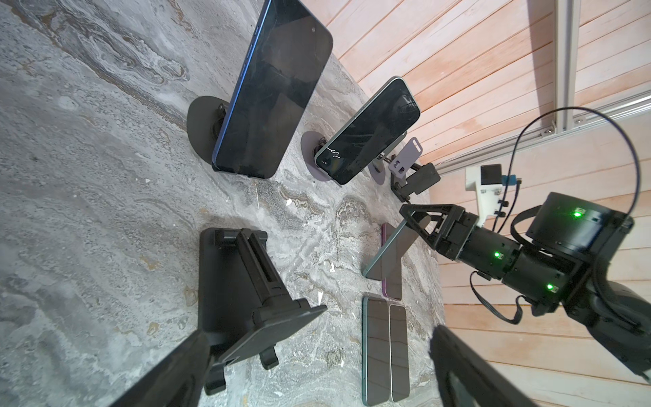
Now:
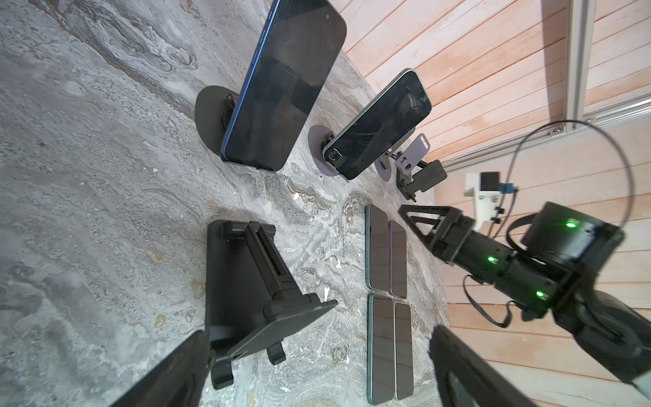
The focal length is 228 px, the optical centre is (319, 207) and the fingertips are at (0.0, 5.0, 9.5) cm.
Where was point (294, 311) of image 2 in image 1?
[282, 317]
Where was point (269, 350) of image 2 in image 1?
[261, 355]
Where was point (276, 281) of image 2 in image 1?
[266, 287]
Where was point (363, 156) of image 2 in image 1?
[359, 158]
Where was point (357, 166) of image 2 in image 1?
[352, 168]
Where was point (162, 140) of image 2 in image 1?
[154, 151]
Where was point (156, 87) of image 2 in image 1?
[148, 99]
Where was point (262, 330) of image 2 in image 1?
[251, 336]
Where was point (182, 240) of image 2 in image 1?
[175, 248]
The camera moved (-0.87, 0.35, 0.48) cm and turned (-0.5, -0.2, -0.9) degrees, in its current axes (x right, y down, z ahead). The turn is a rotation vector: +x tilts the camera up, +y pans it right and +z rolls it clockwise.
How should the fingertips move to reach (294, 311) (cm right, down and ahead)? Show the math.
Same point in image 1: (282, 317)
Lens distortion: small, but non-square pixels can throw off triangulation
Depth by eye ~ 15.5 cm
Right of the camera ~ -1.7 cm
Down from the camera ~ 6.5 cm
Offset = (right, down, depth) - fingertips = (-1.7, 6.5, 15.5) - (0.0, 5.0, 9.5) = (-1.7, 1.5, 6.0) cm
Between the fingers? no
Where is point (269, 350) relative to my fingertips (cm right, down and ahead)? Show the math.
Same point in image 1: (261, 355)
Lens distortion: small
Corrected for the turn = (261, 355) rotated by (0.5, 0.2, 0.9) degrees = (260, 351)
Parallax in x = 260 - 269 = -9 px, too small to triangulate
Depth by eye ~ 21.4 cm
Right of the camera ~ -4.7 cm
Down from the camera ~ 12.5 cm
Offset = (right, down, depth) - fingertips = (-4.7, 12.5, 21.4) - (0.0, 5.0, 9.5) = (-4.7, 7.5, 11.9) cm
Between the fingers? no
